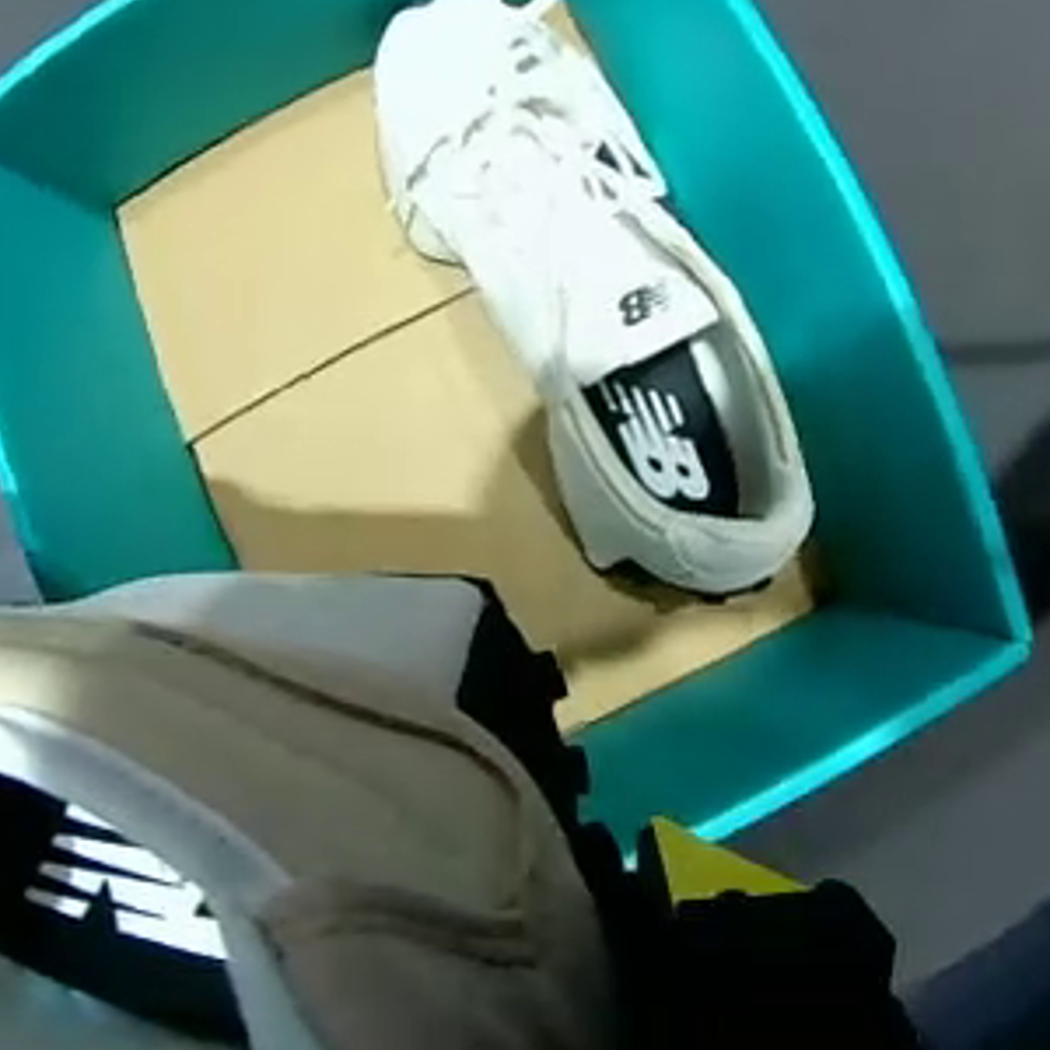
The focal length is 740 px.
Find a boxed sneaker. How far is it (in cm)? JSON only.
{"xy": [593, 295], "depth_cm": 23.5}
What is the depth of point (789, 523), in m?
0.228
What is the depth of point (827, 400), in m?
0.282
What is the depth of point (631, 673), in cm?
35.5
